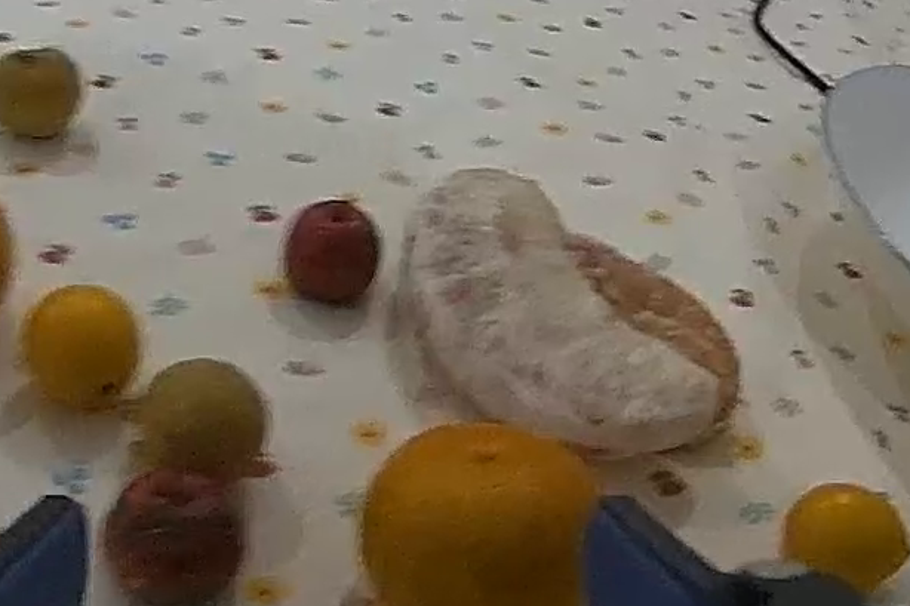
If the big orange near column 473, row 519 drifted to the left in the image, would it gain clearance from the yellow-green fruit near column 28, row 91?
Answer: no
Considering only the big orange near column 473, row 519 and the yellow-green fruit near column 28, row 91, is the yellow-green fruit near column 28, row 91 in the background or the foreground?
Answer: the background
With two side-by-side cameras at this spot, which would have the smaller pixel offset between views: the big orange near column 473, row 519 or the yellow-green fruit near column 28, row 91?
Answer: the yellow-green fruit
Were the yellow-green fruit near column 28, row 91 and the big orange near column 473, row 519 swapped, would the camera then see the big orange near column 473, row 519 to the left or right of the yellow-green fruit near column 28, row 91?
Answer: left
